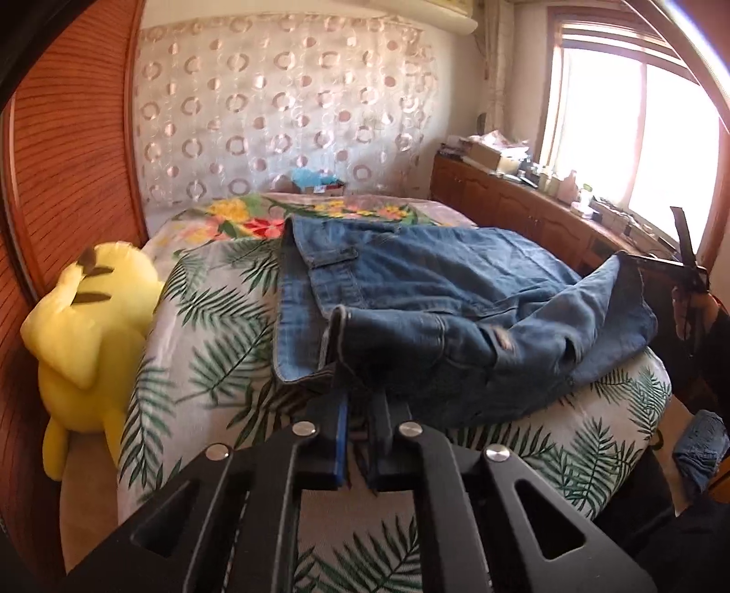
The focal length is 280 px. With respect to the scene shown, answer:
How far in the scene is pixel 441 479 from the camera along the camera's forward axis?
0.056m

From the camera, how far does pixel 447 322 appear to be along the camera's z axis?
0.139 m

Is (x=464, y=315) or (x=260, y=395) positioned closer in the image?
(x=260, y=395)

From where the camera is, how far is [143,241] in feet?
2.877

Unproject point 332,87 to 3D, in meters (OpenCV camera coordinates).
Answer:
(-0.173, -1.495, 1.484)

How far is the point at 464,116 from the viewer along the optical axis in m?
1.871

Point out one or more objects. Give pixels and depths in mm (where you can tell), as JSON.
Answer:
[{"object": "curtain", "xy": [283, 114], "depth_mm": 1506}, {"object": "yellow plush toy", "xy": [86, 337]}, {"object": "jeans", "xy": [434, 292], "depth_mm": 290}, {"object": "green palm-leaf sheet", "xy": [219, 319], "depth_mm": 248}]

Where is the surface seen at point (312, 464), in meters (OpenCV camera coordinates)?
(-0.012, 0.042, 0.066)

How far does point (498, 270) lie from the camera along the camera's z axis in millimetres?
376

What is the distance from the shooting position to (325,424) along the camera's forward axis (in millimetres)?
81

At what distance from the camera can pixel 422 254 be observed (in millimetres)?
341

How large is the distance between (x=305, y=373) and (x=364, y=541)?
0.411 feet

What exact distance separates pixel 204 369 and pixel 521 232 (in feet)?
5.659

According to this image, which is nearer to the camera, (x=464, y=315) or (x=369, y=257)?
(x=464, y=315)

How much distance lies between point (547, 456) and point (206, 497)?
22.7cm

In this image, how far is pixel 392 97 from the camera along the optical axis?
1.615m

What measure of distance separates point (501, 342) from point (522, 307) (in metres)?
0.178

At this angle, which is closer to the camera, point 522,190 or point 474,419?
point 474,419
